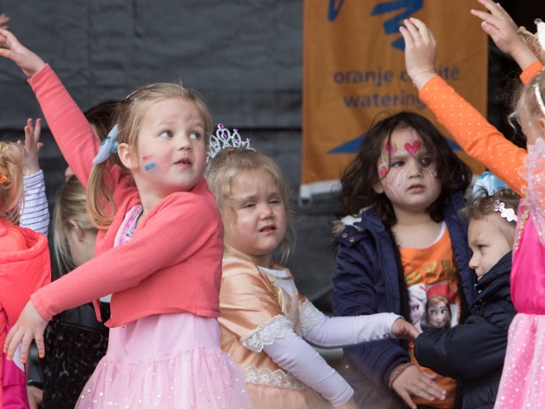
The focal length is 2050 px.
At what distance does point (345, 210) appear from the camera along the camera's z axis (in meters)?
8.00

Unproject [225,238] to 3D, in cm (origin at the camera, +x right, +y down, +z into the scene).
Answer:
(-16, 11, 682)

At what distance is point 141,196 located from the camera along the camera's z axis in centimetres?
582

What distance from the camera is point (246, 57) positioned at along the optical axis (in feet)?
33.4

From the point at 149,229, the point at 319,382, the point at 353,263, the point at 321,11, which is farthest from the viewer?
the point at 321,11

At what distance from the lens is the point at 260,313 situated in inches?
249

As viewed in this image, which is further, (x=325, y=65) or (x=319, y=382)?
(x=325, y=65)

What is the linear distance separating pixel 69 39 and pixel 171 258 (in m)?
4.97

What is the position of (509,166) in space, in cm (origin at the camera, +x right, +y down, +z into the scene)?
(66, -11, 571)

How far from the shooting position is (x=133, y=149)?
5.76 metres

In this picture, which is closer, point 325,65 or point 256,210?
point 256,210

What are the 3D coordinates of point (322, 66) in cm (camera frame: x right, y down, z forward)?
(24, -67, 990)

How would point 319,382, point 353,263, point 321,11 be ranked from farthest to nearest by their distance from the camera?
point 321,11 → point 353,263 → point 319,382

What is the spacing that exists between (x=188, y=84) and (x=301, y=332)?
3.48 metres

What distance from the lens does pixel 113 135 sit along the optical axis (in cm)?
588

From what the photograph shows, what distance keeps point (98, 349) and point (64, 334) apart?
0.58ft

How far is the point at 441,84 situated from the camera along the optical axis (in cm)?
614

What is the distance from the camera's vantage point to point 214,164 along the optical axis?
7.00 metres

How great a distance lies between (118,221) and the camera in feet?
19.2

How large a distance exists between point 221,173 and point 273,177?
0.18 meters

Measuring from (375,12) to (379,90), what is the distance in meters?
0.39

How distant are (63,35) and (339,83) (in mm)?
1428

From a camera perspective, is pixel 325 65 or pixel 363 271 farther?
pixel 325 65
